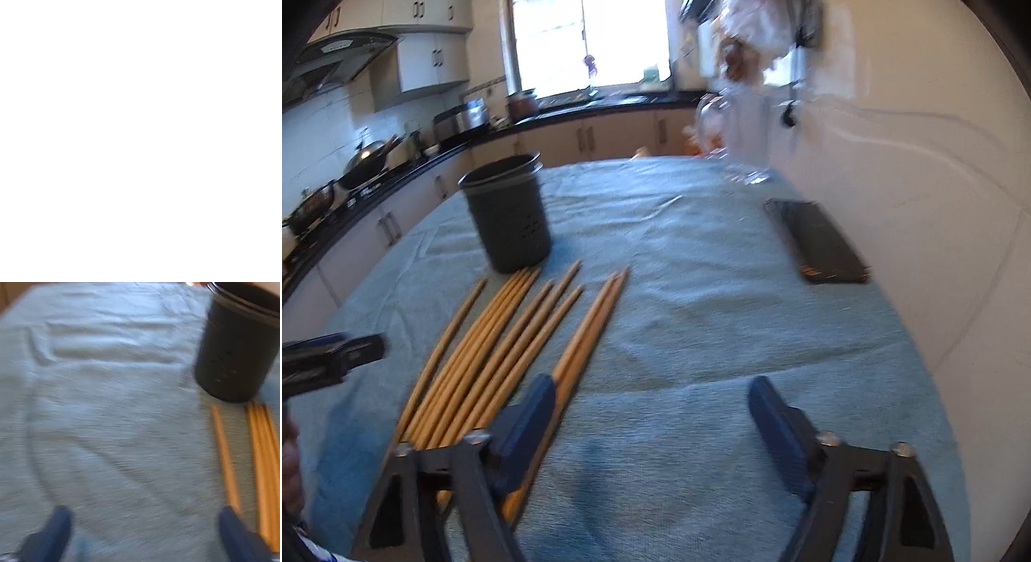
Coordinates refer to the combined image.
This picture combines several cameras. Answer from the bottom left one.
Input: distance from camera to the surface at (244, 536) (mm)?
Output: 84 mm
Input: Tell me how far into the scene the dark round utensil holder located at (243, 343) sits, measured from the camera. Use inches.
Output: 7.2 in
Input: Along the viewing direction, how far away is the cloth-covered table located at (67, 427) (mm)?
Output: 197 mm
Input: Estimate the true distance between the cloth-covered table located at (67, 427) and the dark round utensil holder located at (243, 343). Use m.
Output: 0.161 m
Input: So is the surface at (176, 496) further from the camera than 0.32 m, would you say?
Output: no
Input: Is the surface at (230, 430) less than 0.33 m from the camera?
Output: yes
